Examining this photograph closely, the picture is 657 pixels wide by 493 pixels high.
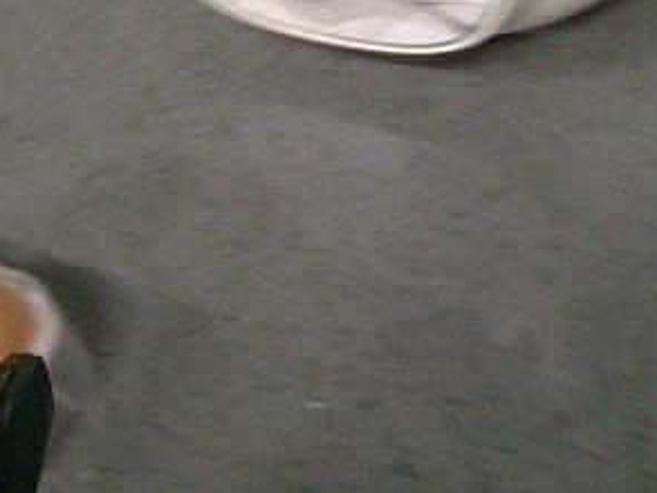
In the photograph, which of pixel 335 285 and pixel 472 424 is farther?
pixel 335 285

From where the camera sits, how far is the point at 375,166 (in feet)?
1.006

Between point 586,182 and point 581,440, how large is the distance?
8.5cm

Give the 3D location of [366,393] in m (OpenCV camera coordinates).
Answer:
(0.011, 0.042, 0.259)

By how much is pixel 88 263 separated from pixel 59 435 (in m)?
0.065

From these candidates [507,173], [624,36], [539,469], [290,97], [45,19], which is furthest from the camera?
[45,19]

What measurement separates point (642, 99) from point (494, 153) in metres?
0.052

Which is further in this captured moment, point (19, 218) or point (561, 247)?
point (19, 218)

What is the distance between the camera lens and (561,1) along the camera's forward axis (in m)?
0.287

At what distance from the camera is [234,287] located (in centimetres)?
29.3

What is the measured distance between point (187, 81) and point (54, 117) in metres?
0.059

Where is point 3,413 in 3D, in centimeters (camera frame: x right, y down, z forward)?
(-3.2, 1.6, 8.8)

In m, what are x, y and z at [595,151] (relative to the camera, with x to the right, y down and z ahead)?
(0.086, -0.031, 0.286)

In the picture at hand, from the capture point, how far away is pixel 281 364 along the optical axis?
27.2 cm

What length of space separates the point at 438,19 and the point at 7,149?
189 mm

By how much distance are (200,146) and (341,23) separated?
72 mm

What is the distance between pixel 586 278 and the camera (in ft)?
0.855

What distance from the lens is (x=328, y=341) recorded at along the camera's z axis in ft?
0.892

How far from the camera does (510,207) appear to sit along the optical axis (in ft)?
0.925

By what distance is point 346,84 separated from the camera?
0.334m

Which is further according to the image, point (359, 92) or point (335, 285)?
point (359, 92)

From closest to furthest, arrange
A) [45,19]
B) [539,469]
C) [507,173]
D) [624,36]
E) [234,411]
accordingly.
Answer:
1. [539,469]
2. [234,411]
3. [507,173]
4. [624,36]
5. [45,19]

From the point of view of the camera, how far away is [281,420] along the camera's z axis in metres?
0.261
